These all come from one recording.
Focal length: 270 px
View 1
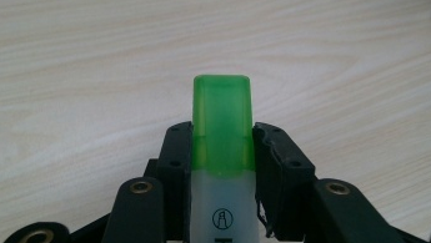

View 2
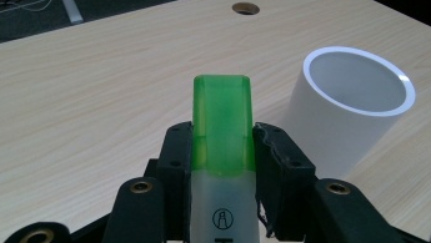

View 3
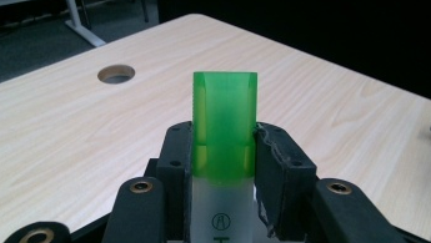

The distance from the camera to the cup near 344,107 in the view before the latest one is twenty centimetres.
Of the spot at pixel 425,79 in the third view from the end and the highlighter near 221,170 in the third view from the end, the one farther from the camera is the spot at pixel 425,79 in the third view from the end.
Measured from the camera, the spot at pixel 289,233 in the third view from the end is eight centimetres away.
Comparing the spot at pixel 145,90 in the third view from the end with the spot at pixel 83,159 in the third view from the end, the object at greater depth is the spot at pixel 145,90 in the third view from the end.
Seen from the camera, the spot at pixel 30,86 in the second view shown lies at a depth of thirty-two centimetres.
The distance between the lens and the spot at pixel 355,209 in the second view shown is six centimetres.
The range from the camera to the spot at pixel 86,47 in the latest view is one hundred sixty-nine centimetres.
